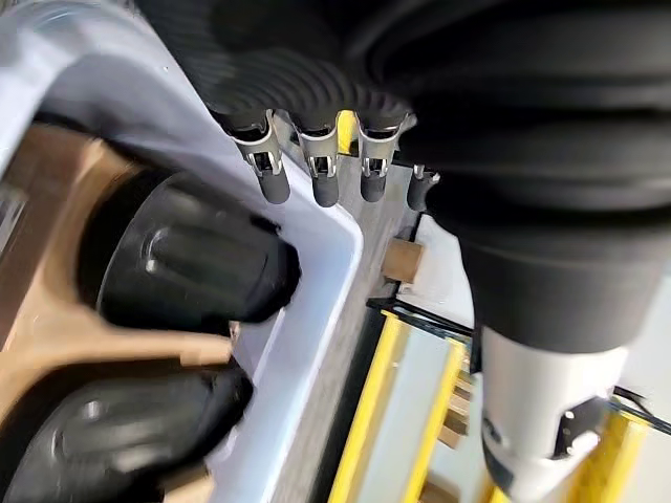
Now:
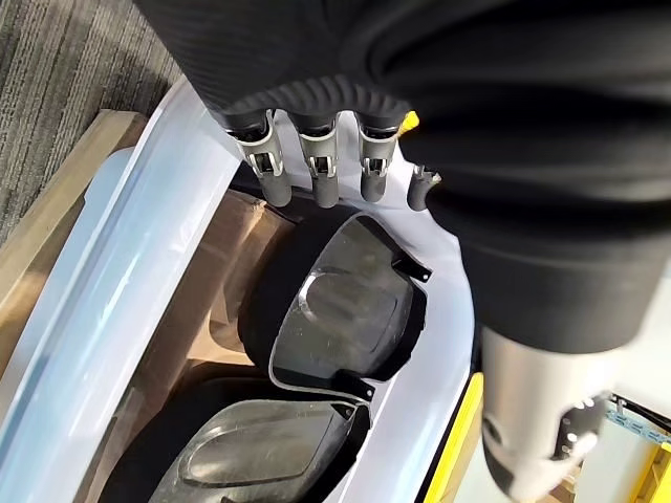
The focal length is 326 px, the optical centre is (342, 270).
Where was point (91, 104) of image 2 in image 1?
out of view
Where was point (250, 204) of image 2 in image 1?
[84, 142]
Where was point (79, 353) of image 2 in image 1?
out of view
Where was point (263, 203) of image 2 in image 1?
[98, 142]
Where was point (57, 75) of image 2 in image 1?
out of view
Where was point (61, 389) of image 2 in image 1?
out of view
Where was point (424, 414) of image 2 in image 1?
[305, 349]
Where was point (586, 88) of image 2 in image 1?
on the gripper
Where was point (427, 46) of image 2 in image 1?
on the gripper
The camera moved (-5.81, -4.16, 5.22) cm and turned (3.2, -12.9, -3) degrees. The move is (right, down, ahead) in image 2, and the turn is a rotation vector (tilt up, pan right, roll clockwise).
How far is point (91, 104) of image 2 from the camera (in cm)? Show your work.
In image 1: out of view, so can't triangulate
Estimated depth: about 47.5 cm
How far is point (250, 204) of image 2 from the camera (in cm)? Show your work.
In image 1: (84, 142)
Lens distortion: small
Corrected for the turn = (84, 142) rotated by (-3.2, 12.9, 3) degrees = (195, 168)
Parallax in x = 195 - 250 = -55 px
Pixels from centre = 195 - 342 = -147 px
Depth = (focal length * move right - pixels from centre * move ahead) / parallax = (326 * (-5.81) - (-147) * 5.22) / (-55) = (-1894.06 - (-767.34)) / (-55) = -1126.72 / (-55) = 20.5 cm
